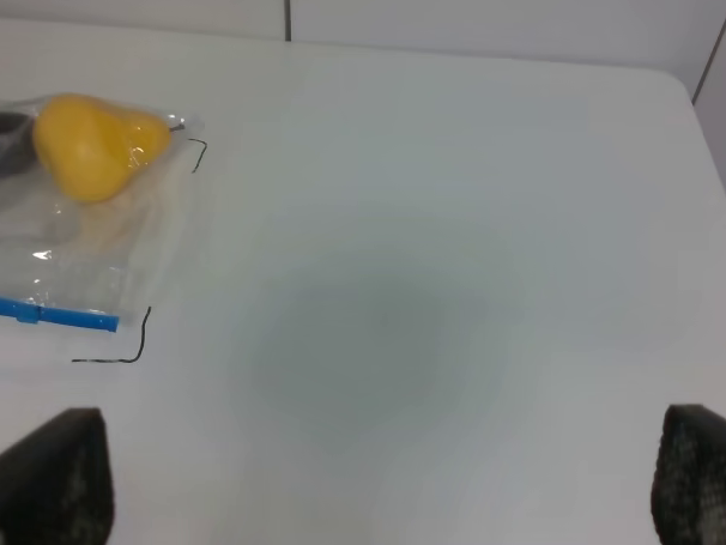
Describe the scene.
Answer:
A mostly empty white surface fills the view, with dark gripper fingers at the lower left and lower right. At the left edge lies a clear plastic bag with a blue strip, holding a yellow pear-shaped object and something dark. Short black lines are marked on the surface near the bag.
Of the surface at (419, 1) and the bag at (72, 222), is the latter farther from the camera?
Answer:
nope
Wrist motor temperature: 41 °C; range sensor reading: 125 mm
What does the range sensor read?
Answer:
125 mm
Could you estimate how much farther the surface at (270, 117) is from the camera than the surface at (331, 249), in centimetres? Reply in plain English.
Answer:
By about 10.5 cm.
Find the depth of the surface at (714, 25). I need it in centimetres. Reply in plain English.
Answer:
64.5 cm or so.
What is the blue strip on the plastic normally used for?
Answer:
Sealing and opening the bag
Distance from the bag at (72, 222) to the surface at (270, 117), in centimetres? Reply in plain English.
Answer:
I'd say 18.5 cm.
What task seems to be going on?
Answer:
A gripper seems to be working with a clear zip bag that has items in it, on a white table.
